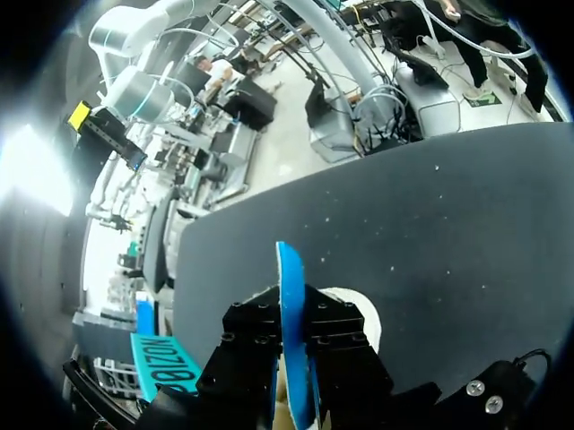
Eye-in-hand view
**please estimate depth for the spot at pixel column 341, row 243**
18.3 centimetres

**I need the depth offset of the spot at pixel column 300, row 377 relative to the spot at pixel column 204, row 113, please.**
-164.6 centimetres

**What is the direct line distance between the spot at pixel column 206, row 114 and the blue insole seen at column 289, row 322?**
230.8 centimetres

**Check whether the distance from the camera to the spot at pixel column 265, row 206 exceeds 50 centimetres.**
no

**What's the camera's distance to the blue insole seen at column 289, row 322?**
8.4 centimetres

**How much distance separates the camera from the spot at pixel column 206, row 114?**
175.4 centimetres

